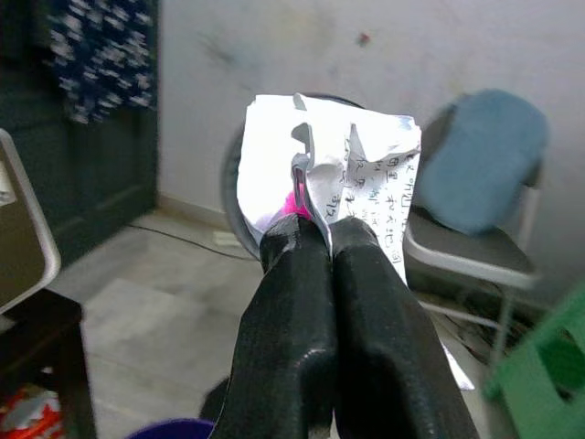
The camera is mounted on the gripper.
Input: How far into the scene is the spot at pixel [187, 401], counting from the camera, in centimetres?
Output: The camera is 89.0 centimetres from the spot at pixel [187, 401].
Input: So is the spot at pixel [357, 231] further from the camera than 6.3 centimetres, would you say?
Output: yes
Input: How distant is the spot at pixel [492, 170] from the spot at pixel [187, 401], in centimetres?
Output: I'd say 100.0 centimetres.
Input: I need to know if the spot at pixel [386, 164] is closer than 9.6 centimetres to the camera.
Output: no
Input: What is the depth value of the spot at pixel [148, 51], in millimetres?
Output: It's 1145 millimetres away.
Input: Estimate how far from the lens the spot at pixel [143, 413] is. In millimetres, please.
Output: I'd estimate 856 millimetres.
